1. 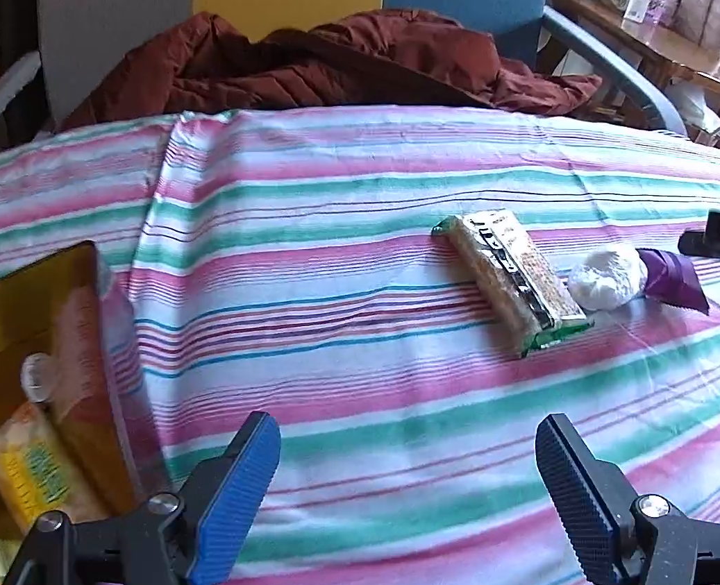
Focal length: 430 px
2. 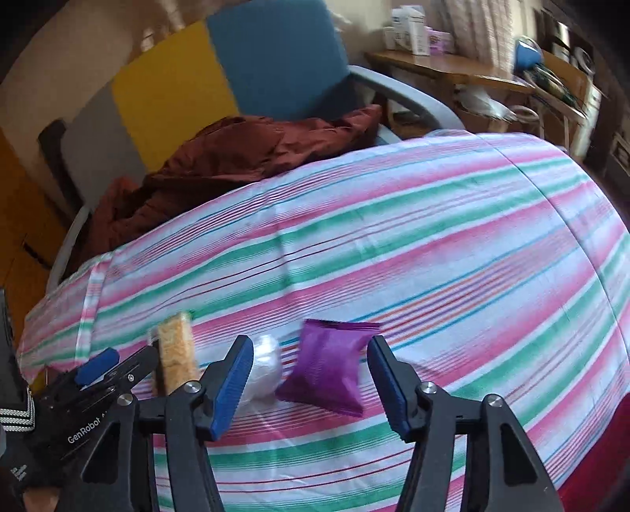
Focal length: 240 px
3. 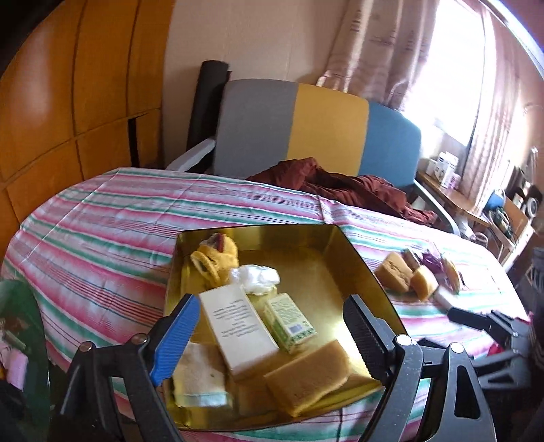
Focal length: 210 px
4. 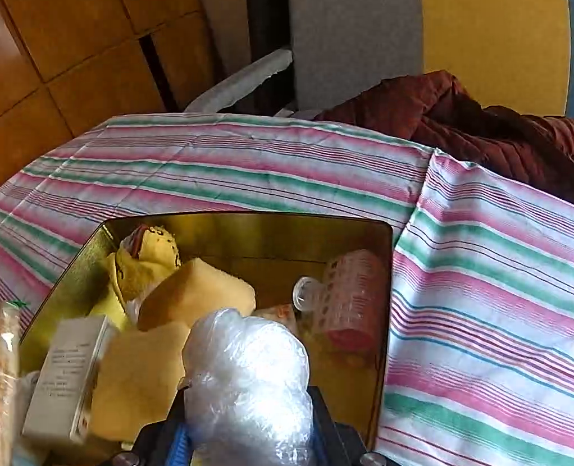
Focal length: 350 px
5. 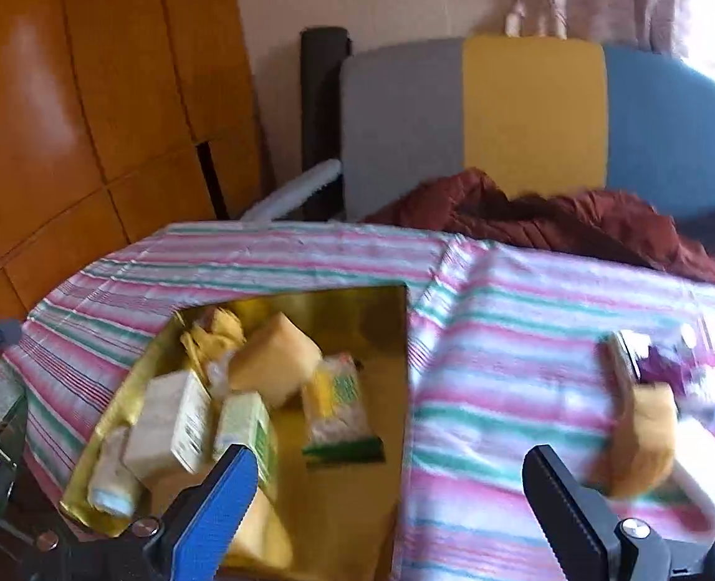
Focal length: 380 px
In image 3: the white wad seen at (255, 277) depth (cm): 27.7
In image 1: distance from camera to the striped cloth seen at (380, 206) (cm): 28.9
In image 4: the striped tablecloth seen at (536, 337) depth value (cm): 20.8
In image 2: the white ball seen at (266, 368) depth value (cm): 14.5
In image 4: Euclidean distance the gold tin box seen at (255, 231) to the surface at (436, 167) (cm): 23.2
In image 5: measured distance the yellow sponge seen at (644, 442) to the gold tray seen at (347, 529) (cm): 20.7
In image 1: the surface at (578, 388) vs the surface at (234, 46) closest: surface at (578, 388)
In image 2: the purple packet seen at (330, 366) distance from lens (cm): 13.3
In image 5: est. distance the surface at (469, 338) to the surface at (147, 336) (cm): 42.6
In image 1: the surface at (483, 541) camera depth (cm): 16.1
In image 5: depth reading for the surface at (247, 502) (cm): 10.1
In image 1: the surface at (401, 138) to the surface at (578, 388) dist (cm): 24.2
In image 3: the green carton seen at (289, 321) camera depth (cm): 22.5
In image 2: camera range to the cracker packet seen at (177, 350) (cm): 17.3
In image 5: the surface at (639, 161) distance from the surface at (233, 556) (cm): 107.6
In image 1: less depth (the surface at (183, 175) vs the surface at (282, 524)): surface at (282, 524)
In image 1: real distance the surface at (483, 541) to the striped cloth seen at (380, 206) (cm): 21.7
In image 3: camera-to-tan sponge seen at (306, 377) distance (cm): 15.7
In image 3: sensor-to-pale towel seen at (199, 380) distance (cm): 15.2
